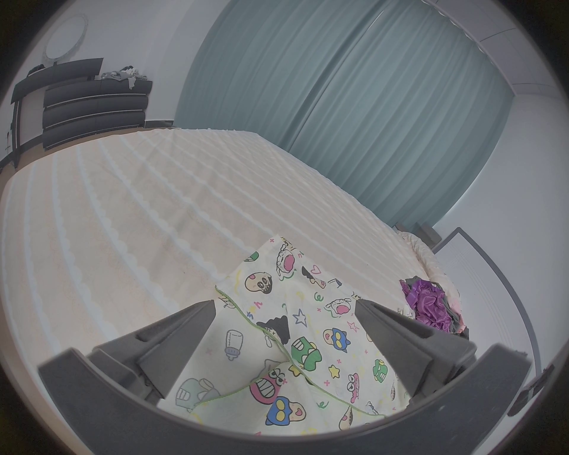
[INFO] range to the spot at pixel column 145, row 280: 14.6 cm
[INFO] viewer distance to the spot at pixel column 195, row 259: 20.6 cm
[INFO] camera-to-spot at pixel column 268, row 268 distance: 25.9 cm
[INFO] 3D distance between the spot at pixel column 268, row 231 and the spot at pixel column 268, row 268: 9.8 cm
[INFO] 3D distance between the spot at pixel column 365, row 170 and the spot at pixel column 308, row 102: 78.4 cm
